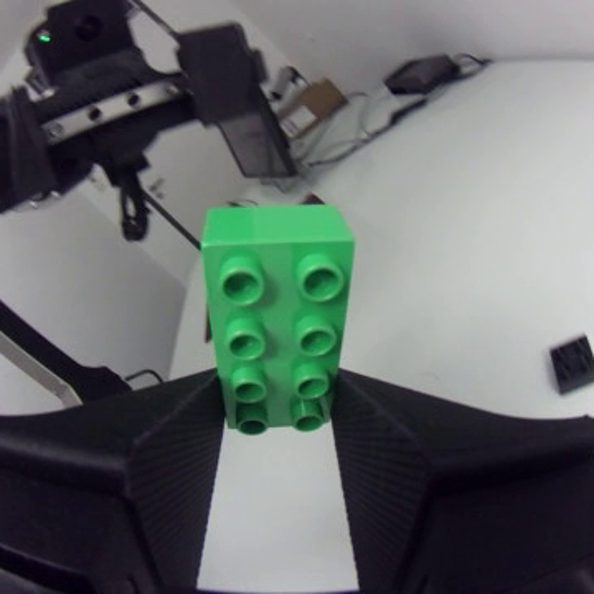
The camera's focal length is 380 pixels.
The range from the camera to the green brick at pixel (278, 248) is 7 cm.
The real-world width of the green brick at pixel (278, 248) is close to 3 cm.
